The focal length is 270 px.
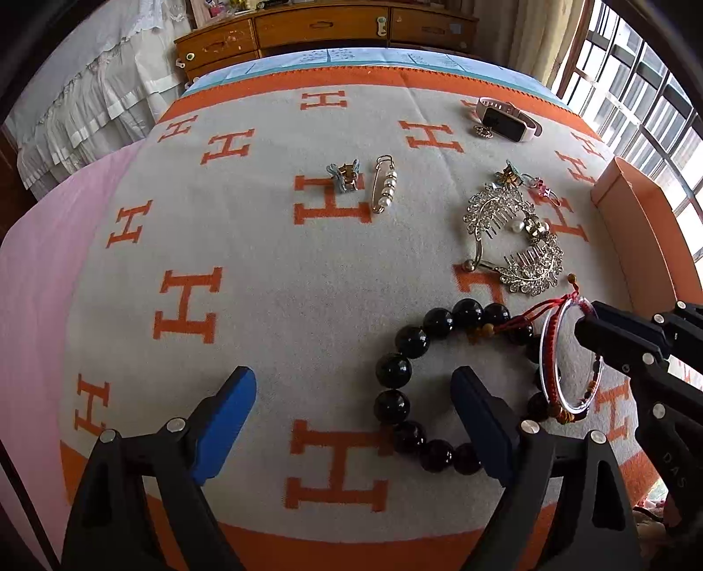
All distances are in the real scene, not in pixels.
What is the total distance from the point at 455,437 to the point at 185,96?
500 mm

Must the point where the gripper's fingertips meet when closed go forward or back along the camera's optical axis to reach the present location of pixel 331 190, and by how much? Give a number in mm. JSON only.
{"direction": "forward", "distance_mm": 31}

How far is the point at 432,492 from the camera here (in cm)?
9.5

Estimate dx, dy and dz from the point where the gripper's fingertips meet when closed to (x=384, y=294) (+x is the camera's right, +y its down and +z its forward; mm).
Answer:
(17, -36, 3)

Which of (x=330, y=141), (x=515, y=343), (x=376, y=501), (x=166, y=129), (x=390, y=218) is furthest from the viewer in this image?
(x=166, y=129)

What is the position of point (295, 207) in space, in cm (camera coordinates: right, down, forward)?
(-3.3, -5.5, 15.7)

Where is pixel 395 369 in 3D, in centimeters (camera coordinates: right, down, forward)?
(1.9, 2.9, 10.8)

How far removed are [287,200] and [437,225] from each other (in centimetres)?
9.3

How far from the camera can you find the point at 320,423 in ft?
0.362

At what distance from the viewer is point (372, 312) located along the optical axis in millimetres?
130

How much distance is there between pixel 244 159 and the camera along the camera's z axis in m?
0.181

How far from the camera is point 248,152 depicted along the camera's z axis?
18.4cm

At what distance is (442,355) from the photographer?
12.0 cm

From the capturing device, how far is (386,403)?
4.06 inches

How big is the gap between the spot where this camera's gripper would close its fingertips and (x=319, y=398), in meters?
0.023

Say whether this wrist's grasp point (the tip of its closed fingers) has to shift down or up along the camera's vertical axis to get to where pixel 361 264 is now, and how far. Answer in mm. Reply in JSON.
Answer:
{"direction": "up", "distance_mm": 52}

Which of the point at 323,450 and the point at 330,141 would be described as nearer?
the point at 323,450

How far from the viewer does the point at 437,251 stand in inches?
5.60

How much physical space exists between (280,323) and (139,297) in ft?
0.342

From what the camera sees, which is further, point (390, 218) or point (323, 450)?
point (390, 218)

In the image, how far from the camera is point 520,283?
13.0 cm

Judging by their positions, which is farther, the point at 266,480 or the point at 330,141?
the point at 330,141

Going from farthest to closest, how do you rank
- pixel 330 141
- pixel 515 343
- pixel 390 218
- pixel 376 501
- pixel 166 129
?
pixel 166 129 > pixel 330 141 > pixel 390 218 > pixel 515 343 > pixel 376 501

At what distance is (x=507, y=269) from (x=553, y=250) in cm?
4.5

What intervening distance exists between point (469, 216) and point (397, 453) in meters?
0.133

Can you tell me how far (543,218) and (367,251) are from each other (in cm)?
13.5

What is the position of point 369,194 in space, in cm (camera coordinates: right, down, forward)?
(1.2, -6.5, 16.0)
